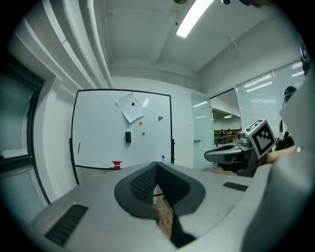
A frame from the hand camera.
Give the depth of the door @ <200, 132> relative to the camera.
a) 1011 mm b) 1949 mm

b) 1949 mm

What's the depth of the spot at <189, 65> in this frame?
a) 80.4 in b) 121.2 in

a) 80.4 in

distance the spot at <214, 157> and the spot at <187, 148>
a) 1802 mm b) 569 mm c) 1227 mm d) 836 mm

a) 1802 mm

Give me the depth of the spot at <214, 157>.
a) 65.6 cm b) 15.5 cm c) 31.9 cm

b) 15.5 cm

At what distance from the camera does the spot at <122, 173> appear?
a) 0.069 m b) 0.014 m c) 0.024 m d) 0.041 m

a) 0.069 m

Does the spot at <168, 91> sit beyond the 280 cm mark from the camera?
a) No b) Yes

a) No

